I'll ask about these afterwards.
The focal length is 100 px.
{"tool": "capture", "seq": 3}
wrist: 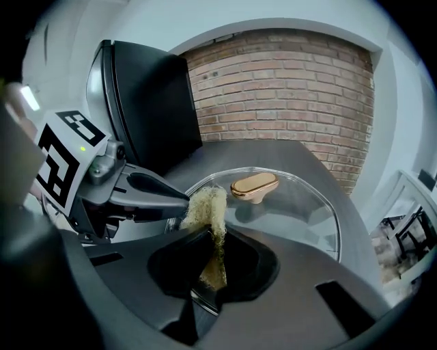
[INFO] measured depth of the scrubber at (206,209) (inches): 4.5
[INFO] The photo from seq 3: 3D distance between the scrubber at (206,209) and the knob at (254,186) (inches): 2.6
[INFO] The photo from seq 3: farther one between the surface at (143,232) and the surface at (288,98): surface at (288,98)
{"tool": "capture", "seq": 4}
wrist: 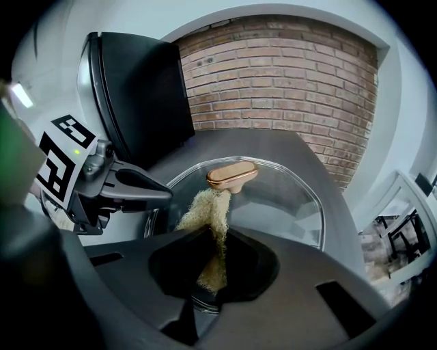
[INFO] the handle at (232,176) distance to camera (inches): 5.1
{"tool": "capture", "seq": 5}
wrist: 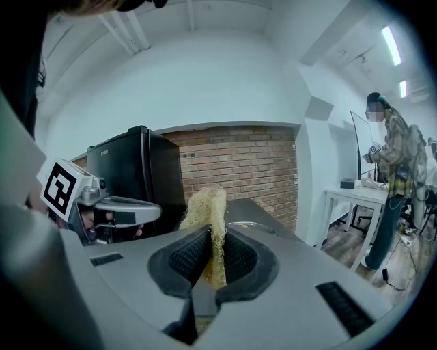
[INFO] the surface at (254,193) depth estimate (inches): 37.0
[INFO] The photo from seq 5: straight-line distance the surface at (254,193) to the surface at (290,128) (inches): 31.8
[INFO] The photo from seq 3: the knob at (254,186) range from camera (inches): 5.1
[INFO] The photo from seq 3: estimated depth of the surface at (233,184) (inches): 5.6
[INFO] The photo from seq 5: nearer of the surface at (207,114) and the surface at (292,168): surface at (207,114)
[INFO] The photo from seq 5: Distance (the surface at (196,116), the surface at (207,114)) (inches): 3.7
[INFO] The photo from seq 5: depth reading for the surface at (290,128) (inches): 37.0
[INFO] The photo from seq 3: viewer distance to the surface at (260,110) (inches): 20.9
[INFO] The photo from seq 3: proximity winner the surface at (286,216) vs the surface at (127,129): surface at (286,216)
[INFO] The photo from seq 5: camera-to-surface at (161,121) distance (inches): 29.1
